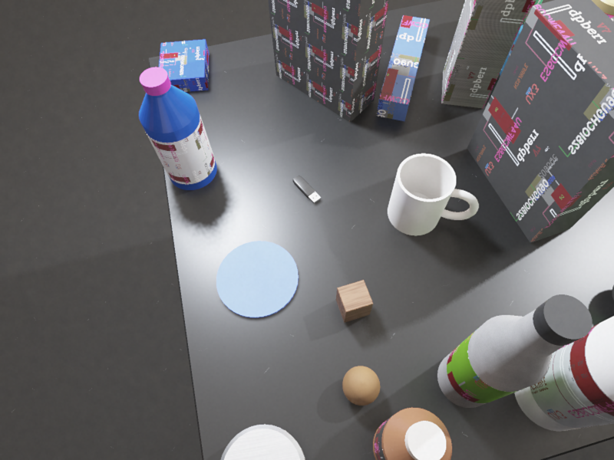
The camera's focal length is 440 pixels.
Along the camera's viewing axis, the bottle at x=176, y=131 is 516 mm out.
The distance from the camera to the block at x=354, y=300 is 495 mm.
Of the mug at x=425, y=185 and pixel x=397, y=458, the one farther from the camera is the mug at x=425, y=185.
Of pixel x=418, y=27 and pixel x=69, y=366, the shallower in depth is pixel x=418, y=27.
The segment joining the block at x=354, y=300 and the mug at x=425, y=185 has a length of 194 mm.
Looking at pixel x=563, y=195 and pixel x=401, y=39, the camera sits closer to pixel x=563, y=195.
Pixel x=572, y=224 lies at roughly 560 mm from the camera.
